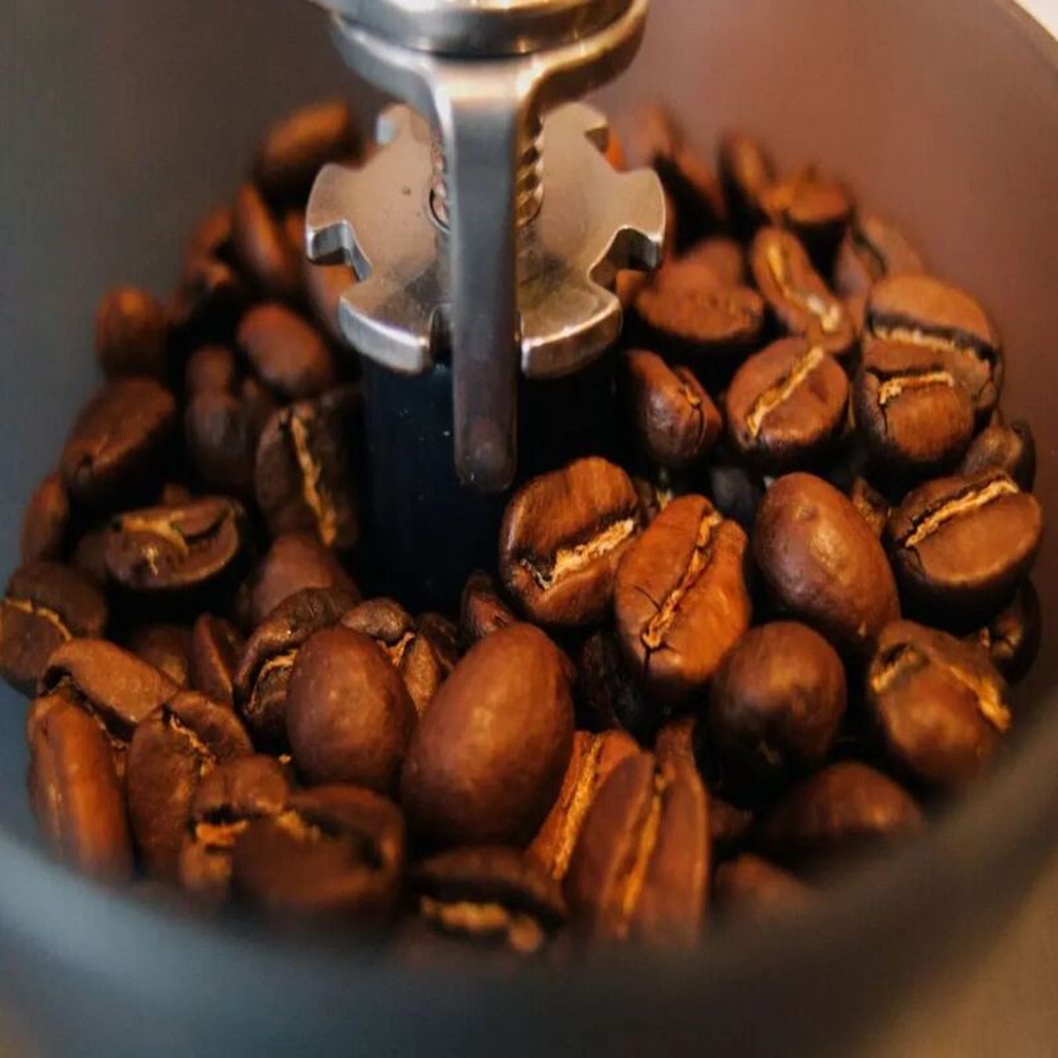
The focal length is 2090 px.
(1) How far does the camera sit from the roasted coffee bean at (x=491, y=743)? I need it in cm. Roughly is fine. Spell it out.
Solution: ten centimetres
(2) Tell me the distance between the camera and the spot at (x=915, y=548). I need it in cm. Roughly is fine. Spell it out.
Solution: eleven centimetres
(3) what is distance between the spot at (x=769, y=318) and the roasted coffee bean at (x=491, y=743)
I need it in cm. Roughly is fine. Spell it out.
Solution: four centimetres
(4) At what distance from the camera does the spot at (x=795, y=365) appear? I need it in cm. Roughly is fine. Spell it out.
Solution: twelve centimetres
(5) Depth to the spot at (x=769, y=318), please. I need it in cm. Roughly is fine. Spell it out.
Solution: thirteen centimetres
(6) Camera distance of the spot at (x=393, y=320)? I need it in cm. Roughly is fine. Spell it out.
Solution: twelve centimetres
